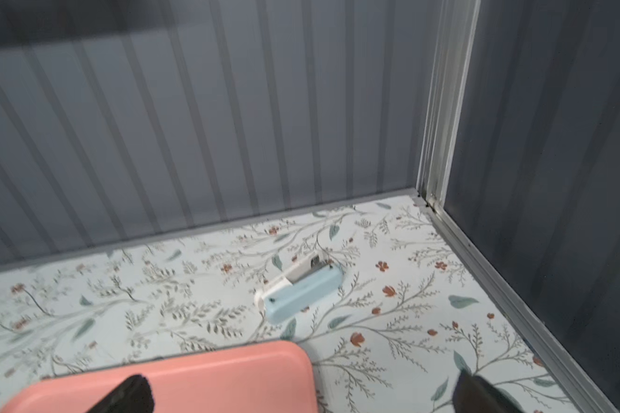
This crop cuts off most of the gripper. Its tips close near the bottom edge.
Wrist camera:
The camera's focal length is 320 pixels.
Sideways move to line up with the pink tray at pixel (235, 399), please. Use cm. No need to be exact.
Around 7 cm to the left.
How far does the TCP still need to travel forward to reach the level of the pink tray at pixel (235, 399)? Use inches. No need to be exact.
5 in.
